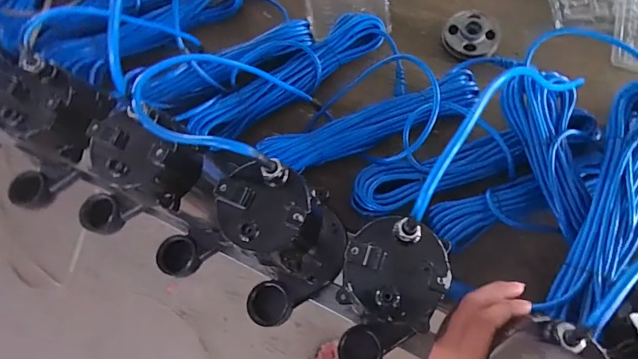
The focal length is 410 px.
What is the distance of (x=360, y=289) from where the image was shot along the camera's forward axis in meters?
0.348

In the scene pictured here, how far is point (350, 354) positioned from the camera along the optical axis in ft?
1.665

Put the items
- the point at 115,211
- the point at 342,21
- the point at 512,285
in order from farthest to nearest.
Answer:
1. the point at 342,21
2. the point at 115,211
3. the point at 512,285

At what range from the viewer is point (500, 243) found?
0.567m

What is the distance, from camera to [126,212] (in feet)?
2.005

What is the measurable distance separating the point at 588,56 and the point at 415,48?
26.7 cm

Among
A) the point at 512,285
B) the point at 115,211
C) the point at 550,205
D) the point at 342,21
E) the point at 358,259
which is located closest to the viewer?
the point at 358,259

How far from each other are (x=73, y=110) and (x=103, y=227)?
0.676 feet

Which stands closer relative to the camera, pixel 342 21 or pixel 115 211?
pixel 115 211

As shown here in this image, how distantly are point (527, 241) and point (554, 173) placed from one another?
113 mm

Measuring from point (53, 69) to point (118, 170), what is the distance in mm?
150

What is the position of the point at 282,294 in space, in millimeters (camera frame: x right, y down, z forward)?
(-46, 146, 538)

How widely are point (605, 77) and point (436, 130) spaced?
27.1 centimetres

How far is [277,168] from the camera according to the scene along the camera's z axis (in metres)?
0.362

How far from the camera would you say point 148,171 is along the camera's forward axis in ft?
1.356

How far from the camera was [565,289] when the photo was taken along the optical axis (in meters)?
0.467

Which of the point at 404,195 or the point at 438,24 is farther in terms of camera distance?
the point at 438,24

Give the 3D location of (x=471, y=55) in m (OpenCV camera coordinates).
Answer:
(0.246, -0.200, 0.649)

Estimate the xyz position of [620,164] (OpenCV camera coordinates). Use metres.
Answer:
(0.365, -0.018, 0.483)

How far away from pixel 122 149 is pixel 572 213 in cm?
51.4

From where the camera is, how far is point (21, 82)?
1.463ft

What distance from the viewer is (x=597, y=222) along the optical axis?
0.474 m
